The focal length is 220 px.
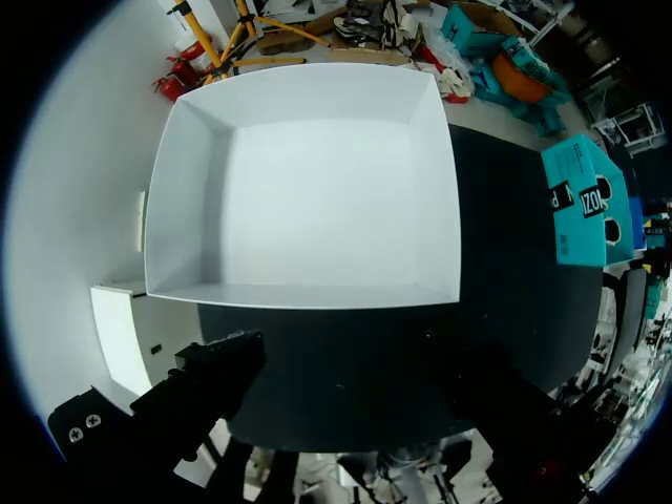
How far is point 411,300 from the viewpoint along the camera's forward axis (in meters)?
0.228

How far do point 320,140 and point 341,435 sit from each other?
56.8cm

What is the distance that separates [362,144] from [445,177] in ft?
0.583

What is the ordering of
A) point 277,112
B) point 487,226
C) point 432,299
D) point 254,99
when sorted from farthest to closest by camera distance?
point 487,226
point 277,112
point 254,99
point 432,299

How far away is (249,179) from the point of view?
1.120 ft

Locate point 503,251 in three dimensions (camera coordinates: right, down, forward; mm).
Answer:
(312, -12, 347)

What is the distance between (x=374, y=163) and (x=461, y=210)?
17.3 centimetres

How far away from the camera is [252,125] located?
0.339m

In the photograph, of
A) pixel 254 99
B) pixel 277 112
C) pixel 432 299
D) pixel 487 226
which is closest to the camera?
pixel 432 299

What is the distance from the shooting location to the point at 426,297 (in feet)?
0.775

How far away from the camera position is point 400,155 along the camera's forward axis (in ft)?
1.127

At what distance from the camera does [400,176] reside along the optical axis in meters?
0.344

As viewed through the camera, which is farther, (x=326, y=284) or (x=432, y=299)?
(x=326, y=284)

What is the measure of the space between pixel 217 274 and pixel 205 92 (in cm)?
30.8

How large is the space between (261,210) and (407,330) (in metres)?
0.313

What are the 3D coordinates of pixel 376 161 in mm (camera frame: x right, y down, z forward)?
(57, -161, 343)

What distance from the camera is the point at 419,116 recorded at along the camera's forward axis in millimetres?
281

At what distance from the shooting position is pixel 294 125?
341 mm

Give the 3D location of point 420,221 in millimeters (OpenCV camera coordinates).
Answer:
(119, -55, 318)

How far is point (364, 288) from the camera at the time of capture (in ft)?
1.075

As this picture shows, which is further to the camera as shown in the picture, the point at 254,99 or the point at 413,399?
the point at 413,399

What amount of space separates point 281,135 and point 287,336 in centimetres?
34.7

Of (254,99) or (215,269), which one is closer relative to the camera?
(254,99)
